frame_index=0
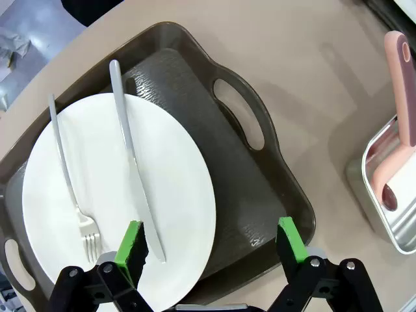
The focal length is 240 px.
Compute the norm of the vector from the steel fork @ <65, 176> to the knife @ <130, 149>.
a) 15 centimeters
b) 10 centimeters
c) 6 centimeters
b
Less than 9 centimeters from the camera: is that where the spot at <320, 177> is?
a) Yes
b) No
b
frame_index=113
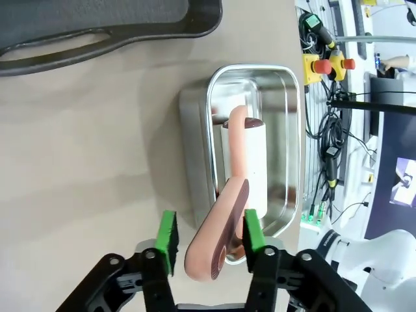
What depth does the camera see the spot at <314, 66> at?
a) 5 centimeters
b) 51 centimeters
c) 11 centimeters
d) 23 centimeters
b
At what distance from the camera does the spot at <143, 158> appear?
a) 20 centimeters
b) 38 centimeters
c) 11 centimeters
a
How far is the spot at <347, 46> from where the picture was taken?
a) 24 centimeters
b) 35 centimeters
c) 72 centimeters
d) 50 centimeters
c
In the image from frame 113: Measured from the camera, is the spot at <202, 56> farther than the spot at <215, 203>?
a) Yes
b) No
a
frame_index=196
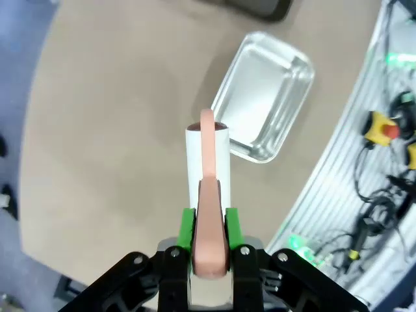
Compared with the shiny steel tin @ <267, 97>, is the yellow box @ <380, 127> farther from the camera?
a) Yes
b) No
a
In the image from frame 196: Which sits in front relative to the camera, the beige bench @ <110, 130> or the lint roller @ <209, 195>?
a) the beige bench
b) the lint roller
b
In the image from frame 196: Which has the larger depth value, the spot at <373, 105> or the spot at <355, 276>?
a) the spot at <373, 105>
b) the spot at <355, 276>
b
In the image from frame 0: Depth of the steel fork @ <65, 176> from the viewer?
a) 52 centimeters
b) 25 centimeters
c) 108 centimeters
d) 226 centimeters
b
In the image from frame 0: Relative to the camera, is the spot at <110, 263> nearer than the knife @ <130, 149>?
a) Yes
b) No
a
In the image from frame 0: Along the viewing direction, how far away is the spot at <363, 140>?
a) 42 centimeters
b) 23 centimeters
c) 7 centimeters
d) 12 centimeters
b
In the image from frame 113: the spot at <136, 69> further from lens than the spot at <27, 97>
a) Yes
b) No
a
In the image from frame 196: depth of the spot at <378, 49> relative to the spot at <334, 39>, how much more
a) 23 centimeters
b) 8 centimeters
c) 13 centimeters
c
